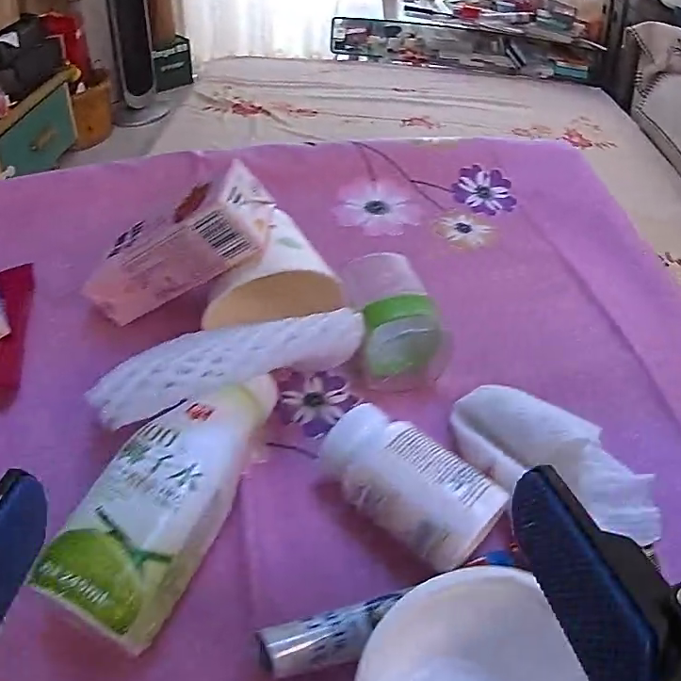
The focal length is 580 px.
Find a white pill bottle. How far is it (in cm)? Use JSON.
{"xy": [410, 480], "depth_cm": 23.7}
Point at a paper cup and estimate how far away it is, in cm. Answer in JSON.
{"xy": [278, 283], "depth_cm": 31.3}
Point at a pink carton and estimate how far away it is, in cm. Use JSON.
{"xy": [174, 254], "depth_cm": 32.5}
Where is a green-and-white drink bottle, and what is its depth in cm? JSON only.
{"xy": [146, 518], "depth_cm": 21.9}
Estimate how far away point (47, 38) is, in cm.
185.9
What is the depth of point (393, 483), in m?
0.24
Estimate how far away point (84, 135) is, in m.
2.13
